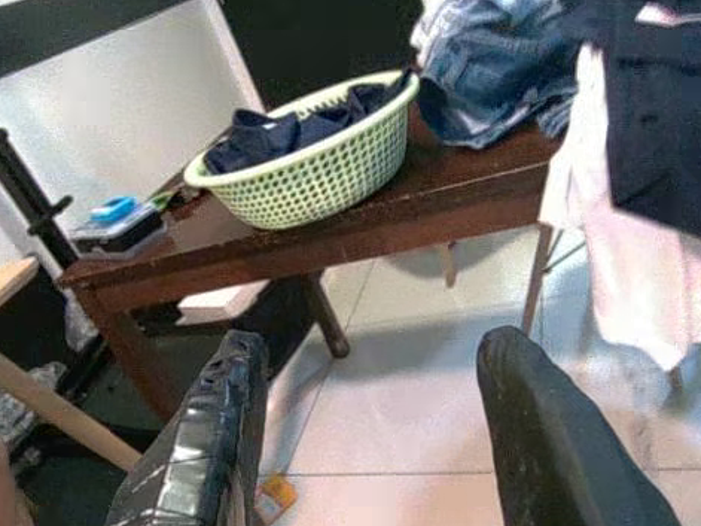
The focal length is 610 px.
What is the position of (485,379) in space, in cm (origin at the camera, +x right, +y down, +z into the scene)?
(2.2, 1.9, 10.0)

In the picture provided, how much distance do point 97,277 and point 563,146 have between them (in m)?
0.611

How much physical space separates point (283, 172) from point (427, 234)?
0.164m

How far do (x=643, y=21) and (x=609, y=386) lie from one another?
81.7 centimetres

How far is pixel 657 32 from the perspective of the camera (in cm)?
51.4

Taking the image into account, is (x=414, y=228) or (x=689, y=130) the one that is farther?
(x=414, y=228)

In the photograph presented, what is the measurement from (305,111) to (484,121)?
238mm

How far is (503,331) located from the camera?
98 mm

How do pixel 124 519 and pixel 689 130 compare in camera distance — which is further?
pixel 689 130

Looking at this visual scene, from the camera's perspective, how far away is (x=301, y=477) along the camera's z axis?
1264mm

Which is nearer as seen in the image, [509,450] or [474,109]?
[509,450]

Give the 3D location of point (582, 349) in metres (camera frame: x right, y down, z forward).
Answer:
(0.473, 0.177, 1.276)

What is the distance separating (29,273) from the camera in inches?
35.90

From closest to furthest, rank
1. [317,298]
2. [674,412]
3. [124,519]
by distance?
[124,519], [674,412], [317,298]

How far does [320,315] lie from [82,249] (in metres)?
0.679

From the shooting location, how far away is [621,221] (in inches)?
21.00

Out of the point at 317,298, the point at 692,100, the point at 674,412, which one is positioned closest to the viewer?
the point at 692,100

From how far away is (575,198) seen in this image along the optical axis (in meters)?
0.545

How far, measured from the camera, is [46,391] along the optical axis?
96.0 cm

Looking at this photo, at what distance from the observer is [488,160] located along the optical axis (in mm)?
604

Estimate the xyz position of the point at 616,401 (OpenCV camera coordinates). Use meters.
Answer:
(0.488, 0.256, 1.147)

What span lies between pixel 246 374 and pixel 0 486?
2.145 feet

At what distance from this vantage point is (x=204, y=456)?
2.72 inches
